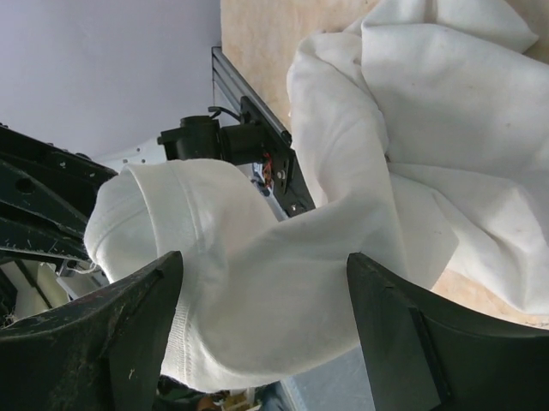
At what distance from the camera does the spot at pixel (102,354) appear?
About 8.3 centimetres.

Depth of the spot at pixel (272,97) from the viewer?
About 48.4 centimetres.

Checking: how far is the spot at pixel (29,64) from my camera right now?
About 60.5 centimetres.

